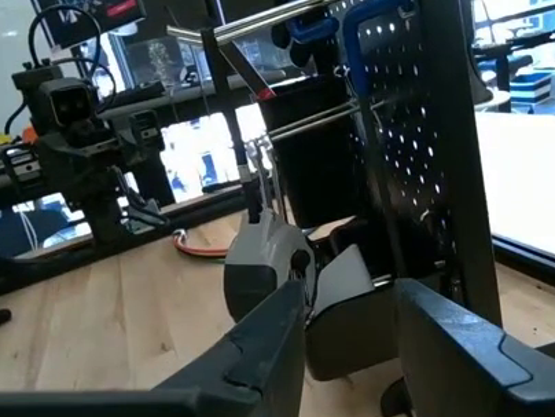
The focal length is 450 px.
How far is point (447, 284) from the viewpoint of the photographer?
265mm

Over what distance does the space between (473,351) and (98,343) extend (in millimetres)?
487

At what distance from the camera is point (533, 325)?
331 millimetres

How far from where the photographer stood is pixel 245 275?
262 mm

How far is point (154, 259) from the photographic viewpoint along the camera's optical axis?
667 mm

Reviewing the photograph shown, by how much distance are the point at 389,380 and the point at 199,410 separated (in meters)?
0.321

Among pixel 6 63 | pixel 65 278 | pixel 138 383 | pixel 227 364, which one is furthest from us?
pixel 6 63

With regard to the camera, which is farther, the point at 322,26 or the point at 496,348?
the point at 322,26

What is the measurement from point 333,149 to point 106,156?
312 millimetres

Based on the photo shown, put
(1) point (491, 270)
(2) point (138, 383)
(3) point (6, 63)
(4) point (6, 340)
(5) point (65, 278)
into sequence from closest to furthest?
(1) point (491, 270), (2) point (138, 383), (4) point (6, 340), (5) point (65, 278), (3) point (6, 63)

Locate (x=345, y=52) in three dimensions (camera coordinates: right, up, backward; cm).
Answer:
(3.5, 7.9, -22.7)

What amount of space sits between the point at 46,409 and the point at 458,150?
0.745 ft

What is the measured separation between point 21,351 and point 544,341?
0.527m

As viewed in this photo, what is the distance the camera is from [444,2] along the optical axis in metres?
0.199

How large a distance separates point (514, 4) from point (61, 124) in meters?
4.566

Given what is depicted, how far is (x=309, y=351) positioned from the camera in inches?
10.18

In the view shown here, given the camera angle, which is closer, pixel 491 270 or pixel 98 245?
pixel 491 270

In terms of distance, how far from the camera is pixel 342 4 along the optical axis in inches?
8.72

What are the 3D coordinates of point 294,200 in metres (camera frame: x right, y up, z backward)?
(0.017, 0.008, -0.428)

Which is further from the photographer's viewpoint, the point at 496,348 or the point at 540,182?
the point at 540,182

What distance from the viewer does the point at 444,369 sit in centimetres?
7.3

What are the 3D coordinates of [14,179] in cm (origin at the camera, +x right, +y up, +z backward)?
(-29.2, 3.2, -51.6)

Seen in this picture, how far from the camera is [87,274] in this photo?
2.223 ft
